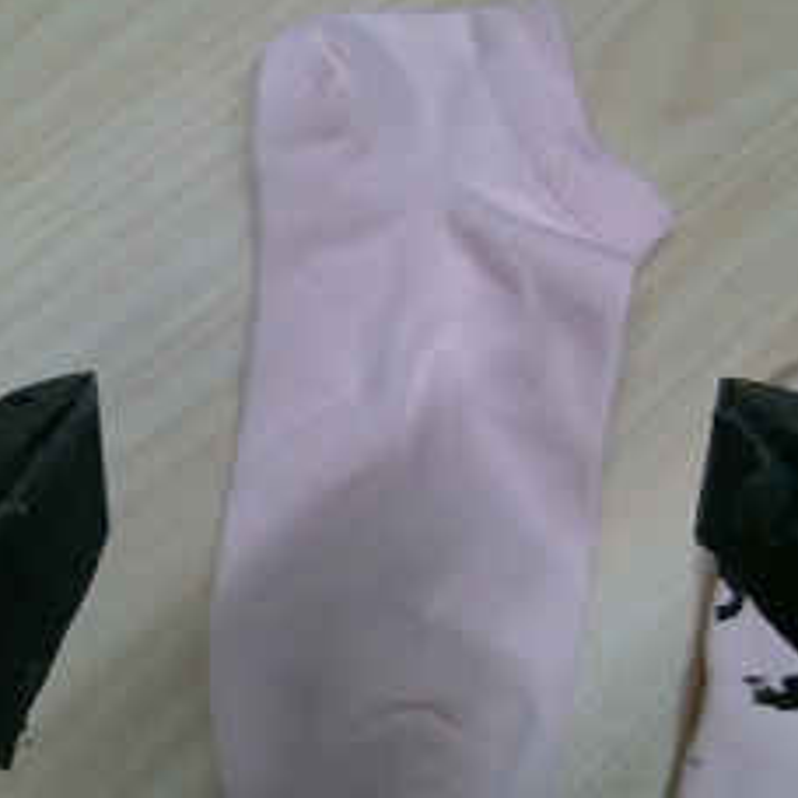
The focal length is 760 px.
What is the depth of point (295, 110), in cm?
17.4
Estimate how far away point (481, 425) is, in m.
0.161
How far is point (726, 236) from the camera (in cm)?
17.6
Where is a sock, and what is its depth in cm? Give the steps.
Location: (463, 229)
Endpoints: (250, 384), (602, 416)
Apparent size = √((602 − 250)² + (416 − 384)²) = 353 px
True size ≈ 7.5 cm
Depth = focal length × true size ÷ apparent size = 760 × 7.5 ÷ 353 = 16.1 cm
